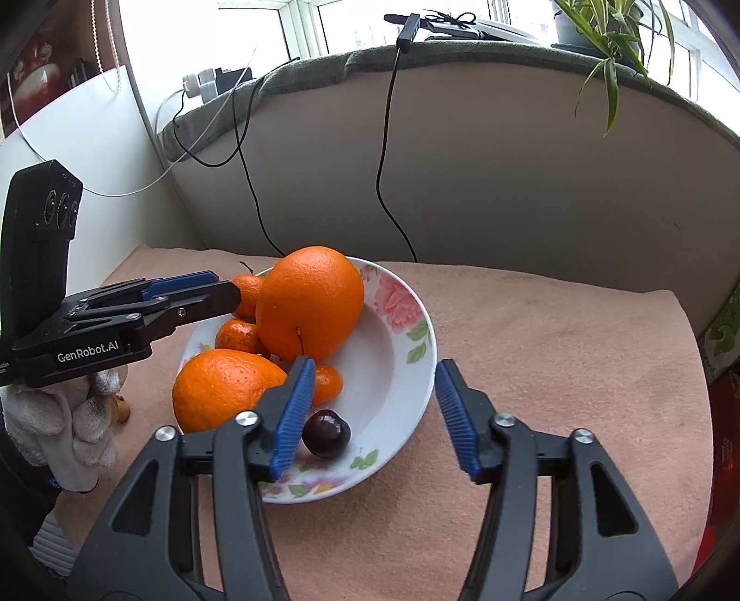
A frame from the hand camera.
Which is at a greater distance from the camera, the spot at pixel (319, 224) or the spot at pixel (539, 116)? spot at pixel (319, 224)
Which is at a greater distance from the camera, the spot at pixel (142, 225) or the spot at pixel (446, 74)? spot at pixel (142, 225)
Which is at a greater distance from the camera, the spot at pixel (413, 145) or the spot at pixel (542, 292)? spot at pixel (413, 145)
